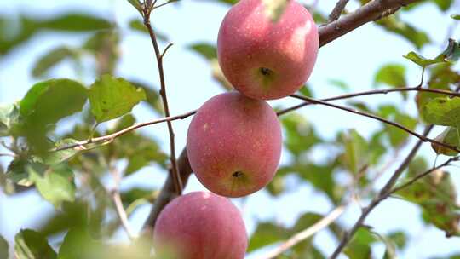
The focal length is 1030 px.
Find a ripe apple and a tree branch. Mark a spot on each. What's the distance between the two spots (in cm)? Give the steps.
Ripe apple: pixel (234, 144), depth: about 75.7 cm
Tree branch: pixel (164, 100), depth: about 80.2 cm
Gap in the image plane: about 6.3 cm
Depth gap = 80.2 - 75.7 = 4.5 cm
Straight-line distance = sqrt(gap in the image plane^2 + depth gap^2) = sqrt(6.3^2 + 4.5^2) = 7.7 cm
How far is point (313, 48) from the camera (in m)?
0.747
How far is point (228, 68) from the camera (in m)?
0.744
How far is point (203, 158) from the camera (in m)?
0.765
